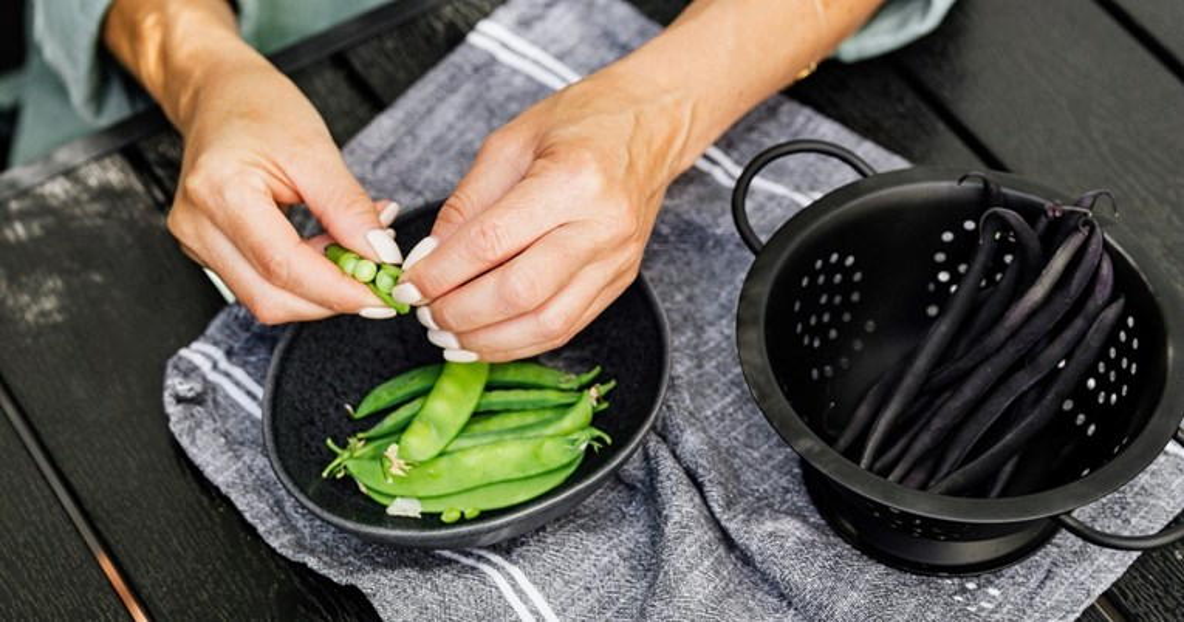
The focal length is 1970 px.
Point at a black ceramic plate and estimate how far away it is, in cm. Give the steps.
Position in the image: (403, 347)
Edges: (263, 430), (663, 384)
Size in the image = √((663 − 263)² + (430 − 384)²) = 403 px
Actual size ≈ 18.5 cm
Depth = focal length × actual size / size in the image = 1970 × 18.5 / 403 = 90.4 cm
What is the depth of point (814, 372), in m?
0.888
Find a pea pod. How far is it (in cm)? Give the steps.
Position in the image: (475, 464)
Edges: (358, 480), (605, 440)
Size in the image = √((605 − 358)² + (480 − 440)²) = 250 px
Actual size ≈ 11.0 cm
Depth = focal length × actual size / size in the image = 1970 × 11.0 / 250 = 86.7 cm
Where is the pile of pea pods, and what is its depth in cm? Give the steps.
Position in the image: (469, 435)
Edges: (327, 466), (605, 407)
Size in the image = √((605 − 327)² + (466 − 407)²) = 284 px
Actual size ≈ 12.7 cm
Depth = focal length × actual size / size in the image = 1970 × 12.7 / 284 = 88.1 cm
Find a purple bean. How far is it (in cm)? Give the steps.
Position in the image: (937, 338)
Edges: (862, 464), (999, 211)
Size in the image = √((999 − 862)² + (464 − 211)²) = 288 px
Actual size ≈ 12.3 cm
Depth = focal length × actual size / size in the image = 1970 × 12.3 / 288 = 84.1 cm
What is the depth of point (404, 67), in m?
1.068
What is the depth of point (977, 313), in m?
0.853
